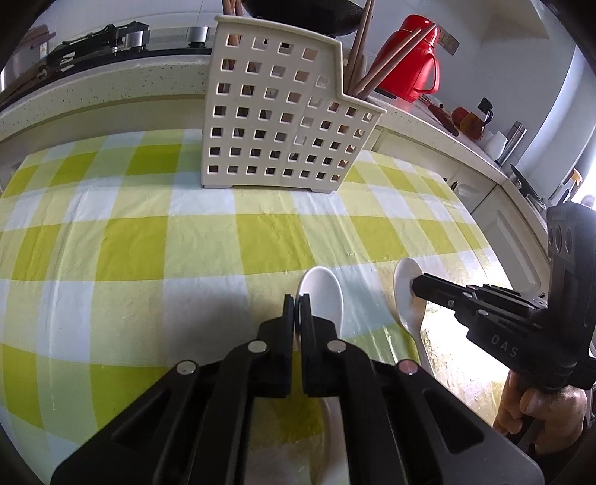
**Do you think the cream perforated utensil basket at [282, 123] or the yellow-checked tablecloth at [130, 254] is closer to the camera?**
the yellow-checked tablecloth

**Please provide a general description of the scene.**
The photo shows a kitchen with a yellow, white and pale blue checked cloth, on which a perforated cream basket and white spoons can be seen. Black gripper jaws extend from the bottom edge, and a hand holds another black gripping device on the right. A counter with a stove and various kitchen items lies in the background.

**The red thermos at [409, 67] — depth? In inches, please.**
13.8 inches

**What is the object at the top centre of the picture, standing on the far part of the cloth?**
A cream perforated basket

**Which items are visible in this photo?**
Checked cloth, perforated basket, spoons, black grippers, hand, red jug, stove, wooden sticks

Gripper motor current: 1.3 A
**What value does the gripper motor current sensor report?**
1.3 A

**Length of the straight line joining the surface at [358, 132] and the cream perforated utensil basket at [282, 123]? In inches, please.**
2.9 inches

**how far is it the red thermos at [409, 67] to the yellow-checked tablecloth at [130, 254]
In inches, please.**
23.3 inches

